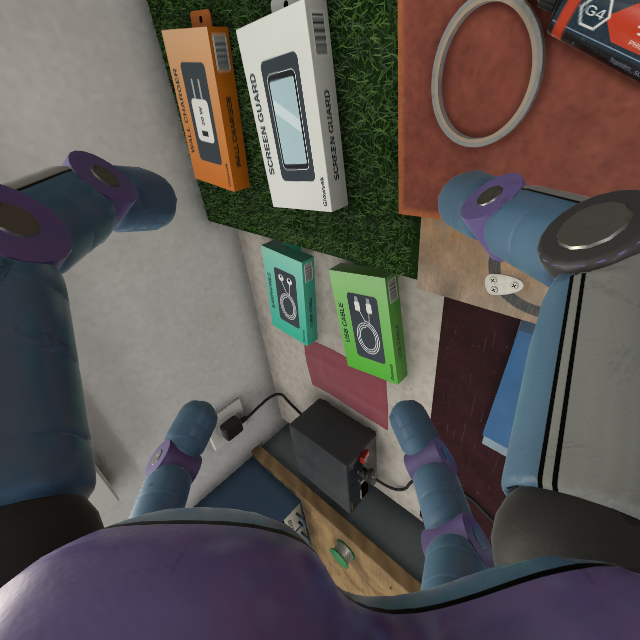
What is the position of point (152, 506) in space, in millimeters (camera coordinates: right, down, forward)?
(-72, 80, 152)

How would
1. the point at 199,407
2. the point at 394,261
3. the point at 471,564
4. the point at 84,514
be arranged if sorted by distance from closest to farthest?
the point at 84,514, the point at 471,564, the point at 199,407, the point at 394,261

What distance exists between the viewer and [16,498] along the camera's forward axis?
0.151 ft

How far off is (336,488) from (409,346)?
0.307m

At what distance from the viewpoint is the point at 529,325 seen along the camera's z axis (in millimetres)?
301

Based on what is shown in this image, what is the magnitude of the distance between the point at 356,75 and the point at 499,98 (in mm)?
116

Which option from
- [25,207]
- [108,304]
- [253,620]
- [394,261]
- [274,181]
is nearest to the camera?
[253,620]

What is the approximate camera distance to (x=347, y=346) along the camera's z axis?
19.30 inches

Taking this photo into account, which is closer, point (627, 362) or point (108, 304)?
point (627, 362)

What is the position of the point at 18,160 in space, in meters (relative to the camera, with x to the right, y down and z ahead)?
(-0.316, -0.167, 0.371)

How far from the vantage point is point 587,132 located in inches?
7.68

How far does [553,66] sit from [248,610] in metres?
0.265

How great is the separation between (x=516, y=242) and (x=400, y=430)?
0.130 m

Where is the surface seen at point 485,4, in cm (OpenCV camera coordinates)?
(9.3, -17.8, 20.0)

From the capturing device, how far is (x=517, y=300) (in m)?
0.269

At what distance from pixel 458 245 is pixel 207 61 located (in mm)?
298

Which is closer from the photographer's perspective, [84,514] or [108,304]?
[84,514]

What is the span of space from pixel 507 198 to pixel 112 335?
0.530 metres

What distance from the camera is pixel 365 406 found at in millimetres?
573

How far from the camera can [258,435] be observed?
81.0 cm

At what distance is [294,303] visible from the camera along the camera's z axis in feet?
1.743

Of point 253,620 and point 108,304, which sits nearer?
point 253,620

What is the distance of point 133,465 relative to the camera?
0.593 meters
